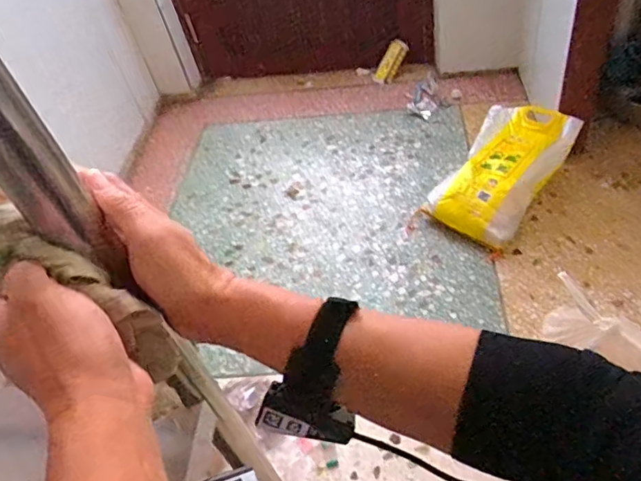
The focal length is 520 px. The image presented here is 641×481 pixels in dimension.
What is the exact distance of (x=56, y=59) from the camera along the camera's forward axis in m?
1.625

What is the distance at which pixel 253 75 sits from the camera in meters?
1.940

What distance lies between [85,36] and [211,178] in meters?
0.554

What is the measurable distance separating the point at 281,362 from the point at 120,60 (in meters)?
1.597

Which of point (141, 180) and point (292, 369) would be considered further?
point (141, 180)

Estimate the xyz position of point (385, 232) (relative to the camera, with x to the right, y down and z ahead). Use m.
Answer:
(0.171, -0.020, 1.323)

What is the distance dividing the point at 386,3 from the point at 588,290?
1.208 metres

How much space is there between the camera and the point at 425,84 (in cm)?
172.9

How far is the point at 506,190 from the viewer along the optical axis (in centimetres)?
120.9

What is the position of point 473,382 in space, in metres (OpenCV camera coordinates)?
(0.107, 0.100, 0.350)

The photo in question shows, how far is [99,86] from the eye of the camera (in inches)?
66.89

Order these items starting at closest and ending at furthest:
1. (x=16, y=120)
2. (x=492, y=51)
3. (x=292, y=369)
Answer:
(x=16, y=120) → (x=292, y=369) → (x=492, y=51)

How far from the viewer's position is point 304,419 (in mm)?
373

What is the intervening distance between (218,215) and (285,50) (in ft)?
2.497

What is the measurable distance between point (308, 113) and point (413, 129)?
37.6cm

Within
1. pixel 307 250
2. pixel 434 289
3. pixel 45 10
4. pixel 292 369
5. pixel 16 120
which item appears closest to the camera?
pixel 16 120

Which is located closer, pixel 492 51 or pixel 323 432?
pixel 323 432

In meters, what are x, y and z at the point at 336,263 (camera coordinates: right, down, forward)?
(0.043, 0.056, 1.276)

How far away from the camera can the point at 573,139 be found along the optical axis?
51.26 inches

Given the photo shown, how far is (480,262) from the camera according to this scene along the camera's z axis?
1.188m

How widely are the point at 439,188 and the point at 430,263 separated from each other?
20.5cm

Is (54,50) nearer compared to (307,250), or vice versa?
(307,250)

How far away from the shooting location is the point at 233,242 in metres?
1.394
